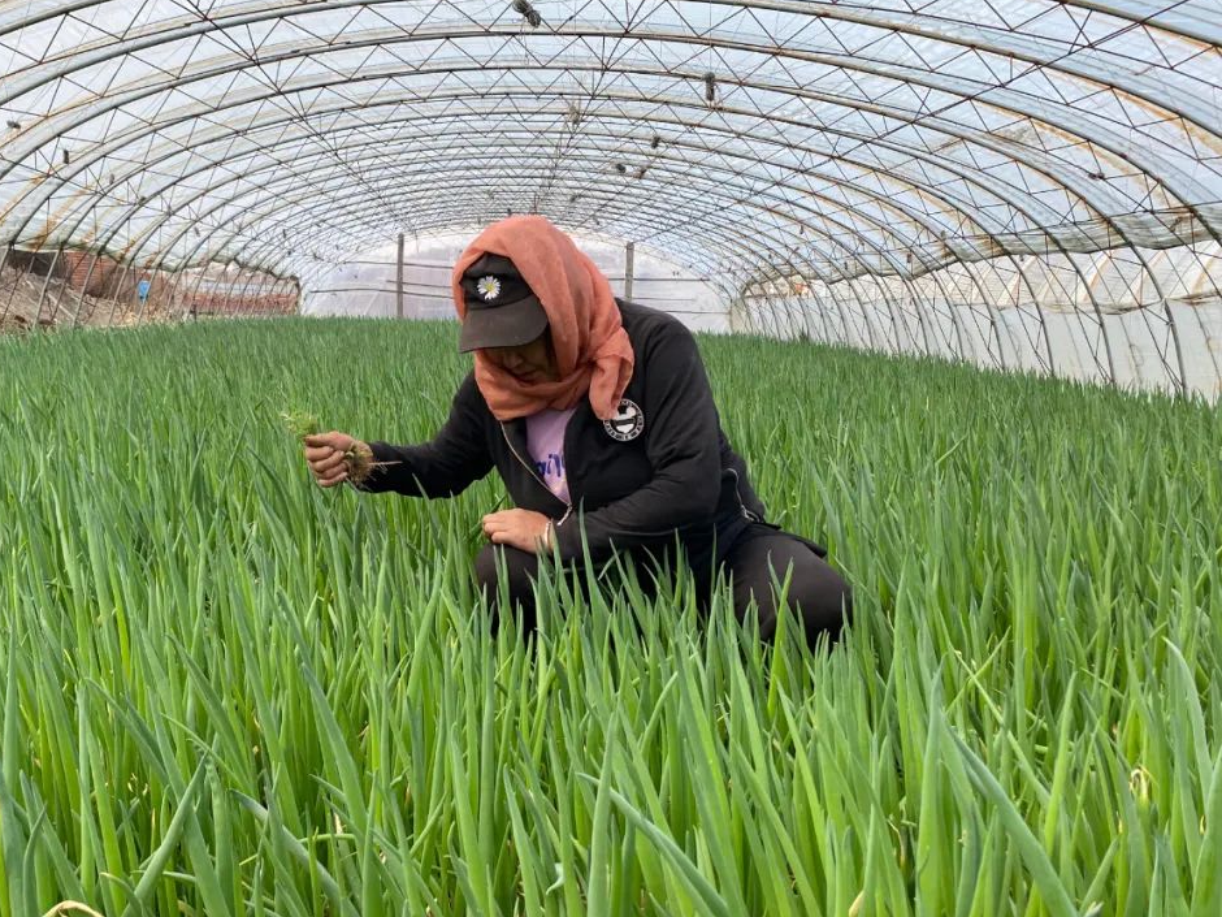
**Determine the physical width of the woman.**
46 cm.

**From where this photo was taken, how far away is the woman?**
238 cm.

